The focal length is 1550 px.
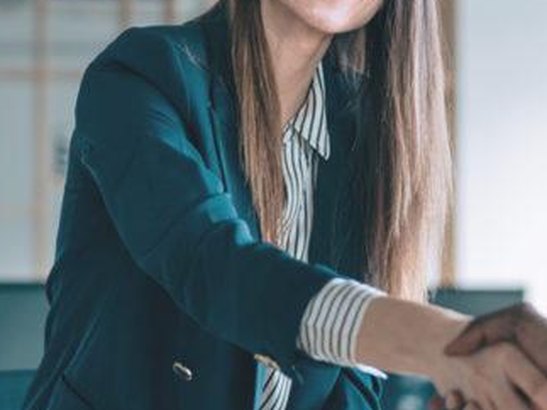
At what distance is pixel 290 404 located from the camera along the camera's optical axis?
1.89 m

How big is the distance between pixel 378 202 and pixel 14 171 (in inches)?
378

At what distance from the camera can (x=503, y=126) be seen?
430 inches

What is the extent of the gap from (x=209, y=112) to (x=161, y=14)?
9.38m

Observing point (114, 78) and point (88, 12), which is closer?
point (114, 78)

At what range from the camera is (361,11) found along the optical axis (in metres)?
1.99

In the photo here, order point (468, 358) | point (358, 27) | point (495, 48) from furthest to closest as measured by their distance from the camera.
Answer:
point (495, 48), point (358, 27), point (468, 358)

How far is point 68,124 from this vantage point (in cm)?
1159

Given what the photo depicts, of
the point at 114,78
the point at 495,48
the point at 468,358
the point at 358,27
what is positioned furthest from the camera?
the point at 495,48

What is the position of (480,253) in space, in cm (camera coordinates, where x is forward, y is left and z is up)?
(1095, -147, -34)

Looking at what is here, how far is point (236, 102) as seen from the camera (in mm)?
1877

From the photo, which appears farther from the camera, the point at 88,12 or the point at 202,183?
the point at 88,12

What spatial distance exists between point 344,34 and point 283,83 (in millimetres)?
175

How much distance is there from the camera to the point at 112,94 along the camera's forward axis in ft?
5.70

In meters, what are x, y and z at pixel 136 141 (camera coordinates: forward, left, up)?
(1.67, 0.15, 0.07)

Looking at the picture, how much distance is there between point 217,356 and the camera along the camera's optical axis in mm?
1773

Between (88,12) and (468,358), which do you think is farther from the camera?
(88,12)

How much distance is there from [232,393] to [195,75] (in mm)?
371

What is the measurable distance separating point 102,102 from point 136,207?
0.17 meters

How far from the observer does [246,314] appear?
1428 millimetres

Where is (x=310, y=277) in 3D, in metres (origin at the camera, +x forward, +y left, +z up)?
(1.41, -0.03, -0.07)

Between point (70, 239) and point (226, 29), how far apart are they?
1.09 ft

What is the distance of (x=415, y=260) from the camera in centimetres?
200
